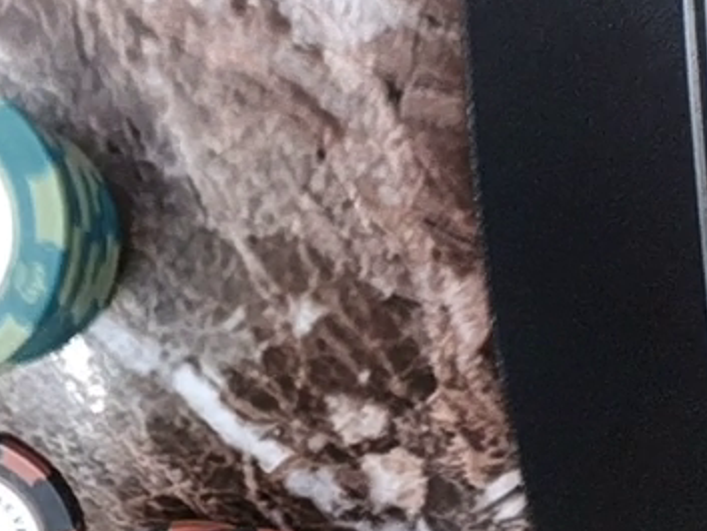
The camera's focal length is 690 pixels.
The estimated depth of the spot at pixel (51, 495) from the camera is 10 cm.
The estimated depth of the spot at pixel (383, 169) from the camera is 11 cm.
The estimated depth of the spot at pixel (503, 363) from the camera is 12 cm.
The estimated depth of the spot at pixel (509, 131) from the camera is 11 cm.
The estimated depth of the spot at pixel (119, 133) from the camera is 10 cm.
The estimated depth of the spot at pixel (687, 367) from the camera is 12 cm.
